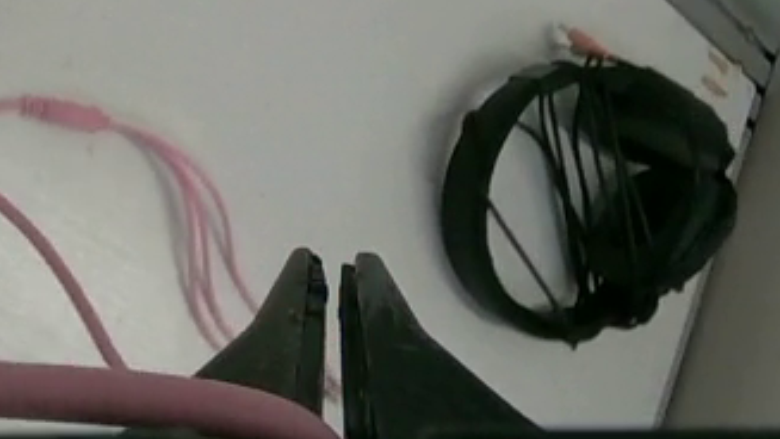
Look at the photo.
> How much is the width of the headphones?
17.1 centimetres or so.
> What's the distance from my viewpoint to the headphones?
That's 53.6 centimetres.
